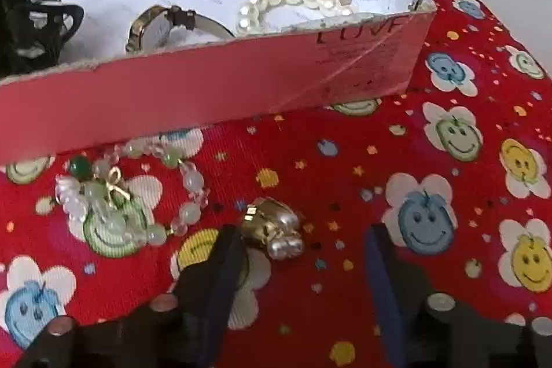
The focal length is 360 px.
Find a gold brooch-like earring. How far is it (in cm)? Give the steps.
Pixel: (269, 224)
Opposite edges: (246, 207), (303, 249)
Span in pixels = sqrt((303 - 246)^2 + (249 - 207)^2) = 71 px
Physical span: about 2.6 cm
Distance = focal length * physical span / span in pixels = 360 * 2.6 / 71 = 13.2 cm
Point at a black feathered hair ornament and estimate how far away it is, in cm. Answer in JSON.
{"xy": [5, 33], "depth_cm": 11.2}
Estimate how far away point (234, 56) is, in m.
0.12
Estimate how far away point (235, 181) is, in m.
0.14
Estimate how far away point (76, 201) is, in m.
0.12
